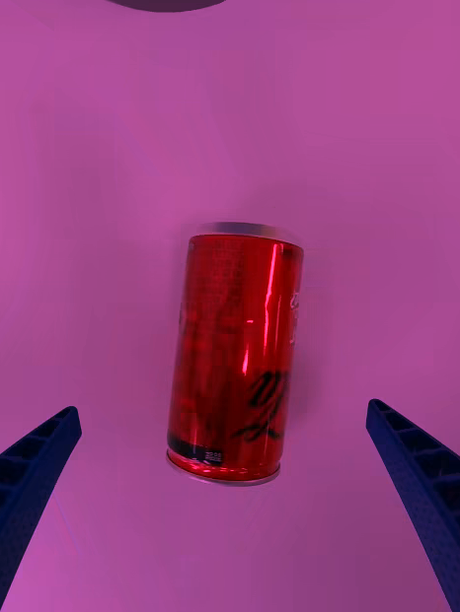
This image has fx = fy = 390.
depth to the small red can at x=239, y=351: 15 centimetres
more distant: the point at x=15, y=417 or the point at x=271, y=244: the point at x=15, y=417
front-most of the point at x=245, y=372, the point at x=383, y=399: the point at x=245, y=372
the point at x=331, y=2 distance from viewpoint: 21 centimetres
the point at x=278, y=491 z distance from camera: 20 centimetres
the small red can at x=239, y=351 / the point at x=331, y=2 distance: 20 centimetres
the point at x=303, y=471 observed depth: 20 centimetres
